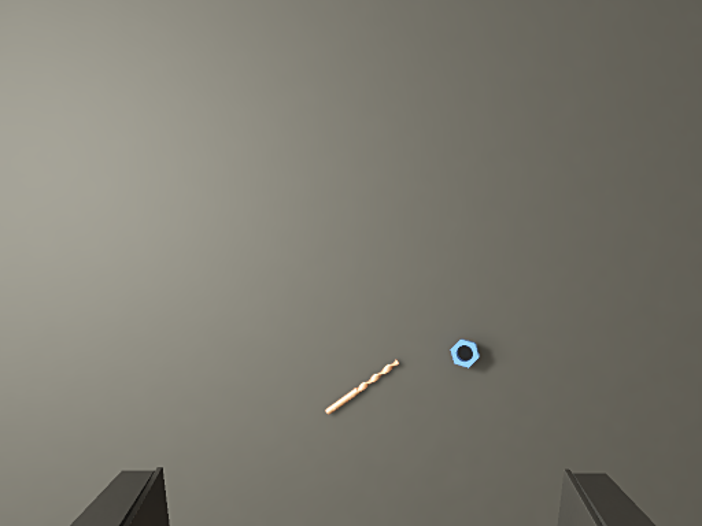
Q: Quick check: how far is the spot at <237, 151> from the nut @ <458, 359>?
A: Approximately 0.228 metres.
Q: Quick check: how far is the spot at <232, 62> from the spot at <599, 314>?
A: Approximately 0.326 metres.
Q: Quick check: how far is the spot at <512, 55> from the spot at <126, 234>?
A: Approximately 0.326 metres.
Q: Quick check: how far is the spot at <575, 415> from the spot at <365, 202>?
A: Approximately 0.195 metres.
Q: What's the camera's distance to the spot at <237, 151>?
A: Approximately 0.412 metres.
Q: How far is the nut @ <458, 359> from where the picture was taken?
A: Approximately 0.341 metres.
